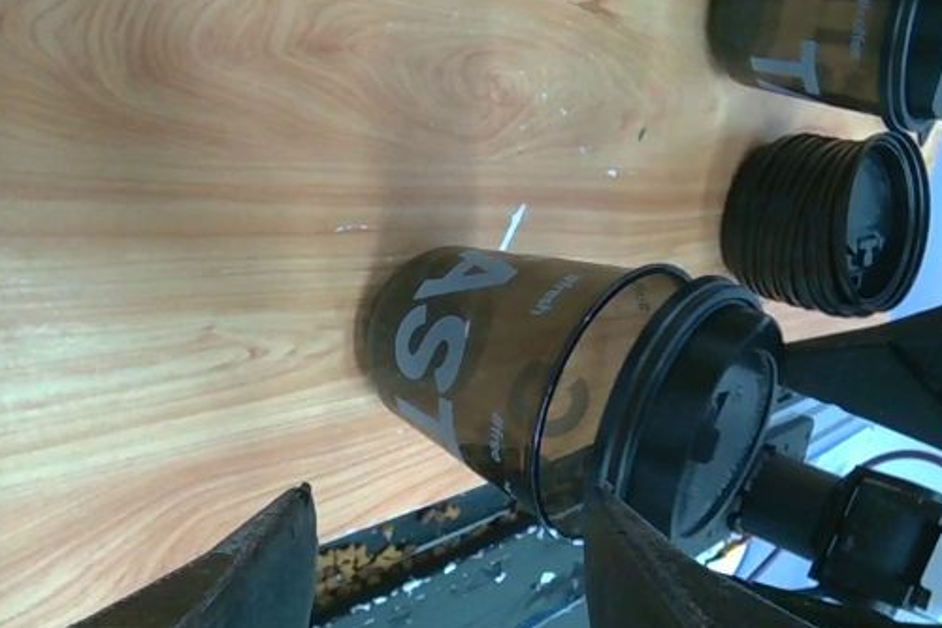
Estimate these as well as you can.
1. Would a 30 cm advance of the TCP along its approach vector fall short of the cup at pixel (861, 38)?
No
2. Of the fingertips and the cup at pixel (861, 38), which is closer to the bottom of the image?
The fingertips
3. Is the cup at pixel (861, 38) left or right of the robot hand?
Right
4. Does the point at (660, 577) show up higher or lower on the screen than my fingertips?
Lower
